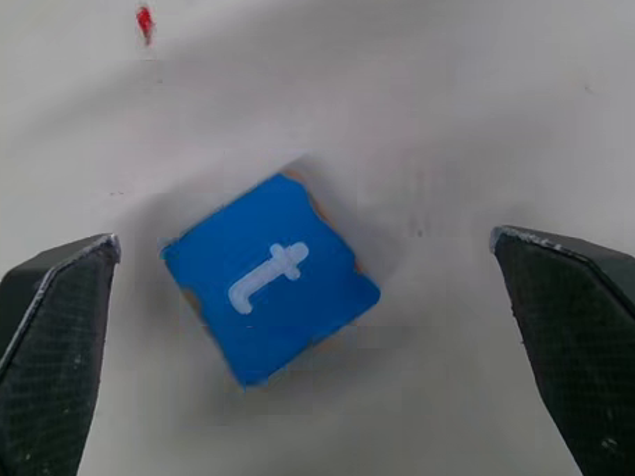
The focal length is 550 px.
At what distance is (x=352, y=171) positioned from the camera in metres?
0.114

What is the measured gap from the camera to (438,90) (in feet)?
0.388

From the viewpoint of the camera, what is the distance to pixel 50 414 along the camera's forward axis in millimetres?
67

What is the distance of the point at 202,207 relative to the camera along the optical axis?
11.1 cm

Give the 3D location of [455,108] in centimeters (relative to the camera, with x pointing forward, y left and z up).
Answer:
(11.7, -2.9, 2.7)

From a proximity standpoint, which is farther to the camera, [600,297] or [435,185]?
[435,185]

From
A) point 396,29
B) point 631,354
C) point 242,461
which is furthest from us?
point 396,29

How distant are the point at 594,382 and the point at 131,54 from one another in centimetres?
10.6

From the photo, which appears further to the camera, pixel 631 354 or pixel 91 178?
pixel 91 178

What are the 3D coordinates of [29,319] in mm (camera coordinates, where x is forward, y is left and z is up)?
(64, 35, -10)

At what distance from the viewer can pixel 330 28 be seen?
0.394 feet

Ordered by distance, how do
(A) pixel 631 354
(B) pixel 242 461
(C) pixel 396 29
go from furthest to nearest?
1. (C) pixel 396 29
2. (B) pixel 242 461
3. (A) pixel 631 354

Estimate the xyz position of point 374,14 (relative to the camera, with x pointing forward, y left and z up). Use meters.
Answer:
(0.121, -0.012, 0.050)

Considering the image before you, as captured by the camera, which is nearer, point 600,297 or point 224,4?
point 600,297

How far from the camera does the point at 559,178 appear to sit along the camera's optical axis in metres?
0.115

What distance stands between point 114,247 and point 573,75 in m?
0.101

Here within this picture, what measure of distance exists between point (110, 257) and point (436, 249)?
0.205ft

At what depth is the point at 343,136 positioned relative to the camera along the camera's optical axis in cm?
11.5

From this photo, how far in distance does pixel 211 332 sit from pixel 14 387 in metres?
0.040

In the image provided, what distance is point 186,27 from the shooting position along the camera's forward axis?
11.9 centimetres

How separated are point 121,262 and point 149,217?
0.011 m

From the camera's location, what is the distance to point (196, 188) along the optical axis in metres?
0.112

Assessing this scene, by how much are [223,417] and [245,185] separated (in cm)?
4.5
